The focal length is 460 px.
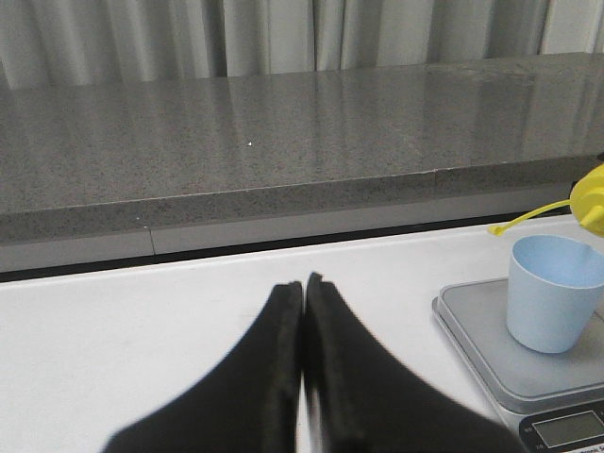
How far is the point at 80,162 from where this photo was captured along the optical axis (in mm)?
664

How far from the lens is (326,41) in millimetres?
1119

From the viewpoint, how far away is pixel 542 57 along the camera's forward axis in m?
1.202

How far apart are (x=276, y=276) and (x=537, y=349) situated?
0.294 metres

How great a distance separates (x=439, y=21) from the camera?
118.8 centimetres

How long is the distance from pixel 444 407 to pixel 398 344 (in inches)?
16.84

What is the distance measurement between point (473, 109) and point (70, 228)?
672mm

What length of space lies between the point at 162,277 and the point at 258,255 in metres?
0.123

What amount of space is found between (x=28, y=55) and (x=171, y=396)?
942 mm

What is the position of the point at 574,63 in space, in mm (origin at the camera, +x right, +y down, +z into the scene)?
(653, -341, 1123)

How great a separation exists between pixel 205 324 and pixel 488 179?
1.347ft

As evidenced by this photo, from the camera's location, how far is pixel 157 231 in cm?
58.4

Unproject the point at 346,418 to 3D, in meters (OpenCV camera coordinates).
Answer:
(0.006, 0.029, 0.063)

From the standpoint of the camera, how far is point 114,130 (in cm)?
78.7

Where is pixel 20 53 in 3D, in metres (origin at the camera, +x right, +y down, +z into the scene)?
(-0.625, -0.337, 1.031)

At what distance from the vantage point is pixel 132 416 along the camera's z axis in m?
0.407

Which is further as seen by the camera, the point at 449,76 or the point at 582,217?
the point at 449,76

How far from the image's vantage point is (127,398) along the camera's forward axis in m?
0.424

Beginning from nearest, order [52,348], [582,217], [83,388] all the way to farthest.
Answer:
[582,217] → [83,388] → [52,348]

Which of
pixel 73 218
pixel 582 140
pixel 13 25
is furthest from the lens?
pixel 13 25

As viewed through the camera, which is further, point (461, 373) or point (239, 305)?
point (239, 305)

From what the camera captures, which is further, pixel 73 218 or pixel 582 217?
pixel 73 218

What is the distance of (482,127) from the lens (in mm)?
742
